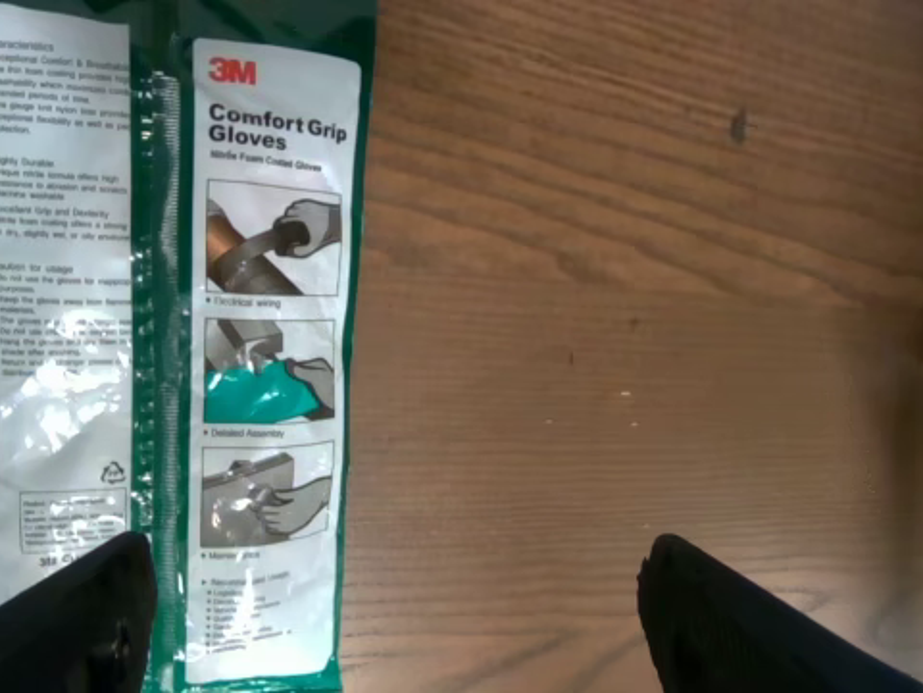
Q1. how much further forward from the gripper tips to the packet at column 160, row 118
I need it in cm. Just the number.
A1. 14.8

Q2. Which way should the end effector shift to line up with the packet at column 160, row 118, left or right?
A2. left

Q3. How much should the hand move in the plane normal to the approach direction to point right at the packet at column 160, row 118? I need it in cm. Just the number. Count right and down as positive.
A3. (-7.7, -4.9)

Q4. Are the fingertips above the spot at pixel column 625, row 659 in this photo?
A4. yes

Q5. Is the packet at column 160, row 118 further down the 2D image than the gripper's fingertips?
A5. no

